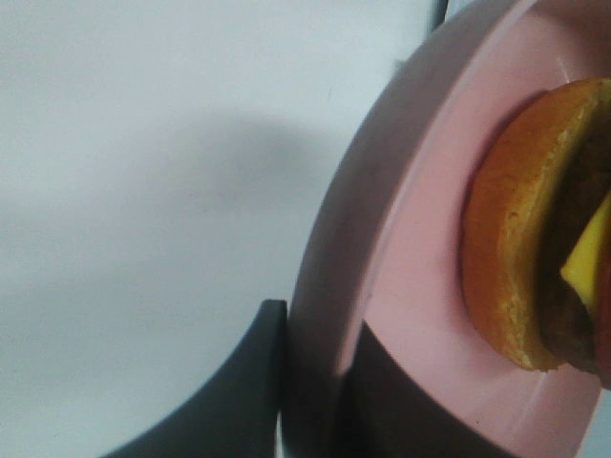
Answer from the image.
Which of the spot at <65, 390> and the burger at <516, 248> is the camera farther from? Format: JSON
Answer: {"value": "spot at <65, 390>"}
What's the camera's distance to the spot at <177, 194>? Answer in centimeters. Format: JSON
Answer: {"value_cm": 29.0}
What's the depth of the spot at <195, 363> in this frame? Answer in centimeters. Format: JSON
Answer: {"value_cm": 33.0}
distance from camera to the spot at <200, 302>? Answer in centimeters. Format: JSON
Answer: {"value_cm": 32.2}
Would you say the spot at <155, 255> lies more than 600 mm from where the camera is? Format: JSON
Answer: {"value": false}
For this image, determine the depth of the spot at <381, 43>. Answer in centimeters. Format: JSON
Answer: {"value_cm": 38.1}
